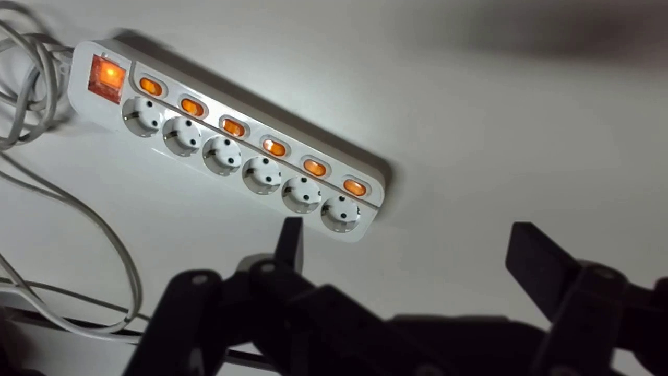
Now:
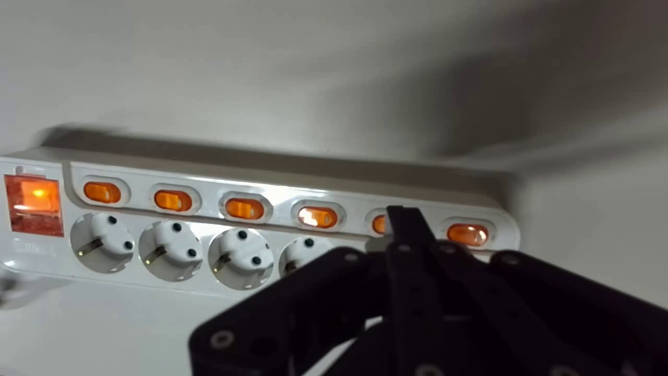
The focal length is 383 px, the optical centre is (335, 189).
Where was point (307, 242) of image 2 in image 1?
[264, 160]
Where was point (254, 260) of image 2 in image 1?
[230, 160]
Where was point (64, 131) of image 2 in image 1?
[132, 34]
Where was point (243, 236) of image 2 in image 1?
[227, 143]
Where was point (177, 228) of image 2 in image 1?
[188, 124]
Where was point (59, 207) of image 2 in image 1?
[121, 85]
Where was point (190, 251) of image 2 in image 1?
[192, 140]
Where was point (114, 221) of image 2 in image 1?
[150, 105]
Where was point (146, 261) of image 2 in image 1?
[164, 137]
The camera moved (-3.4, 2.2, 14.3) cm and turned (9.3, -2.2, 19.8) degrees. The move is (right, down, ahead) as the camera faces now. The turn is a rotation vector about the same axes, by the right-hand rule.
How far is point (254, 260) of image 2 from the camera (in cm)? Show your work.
In image 1: (230, 160)
Lens distortion: small
Corrected for the turn = (230, 160) rotated by (-9.3, 2.2, -19.8) degrees = (252, 256)
Parallax in y = 256 - 260 = -4 px, too small to triangulate
Depth ≈ 24.6 cm
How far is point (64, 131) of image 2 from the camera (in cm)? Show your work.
In image 1: (132, 34)
Lens distortion: small
Corrected for the turn = (132, 34) rotated by (-9.3, 2.2, -19.8) degrees = (129, 173)
Parallax in x = 129 - 64 = 65 px
Pixels from centre = 129 - 335 = -206 px
Depth = (focal length · move right - pixels from centre · move ahead) / parallax = (383 · (-3.4) - (-206) · 14.3) / 65 = (-1302.2 - (-2945.8)) / 65 = 1643.6 / 65 = 25.3 cm
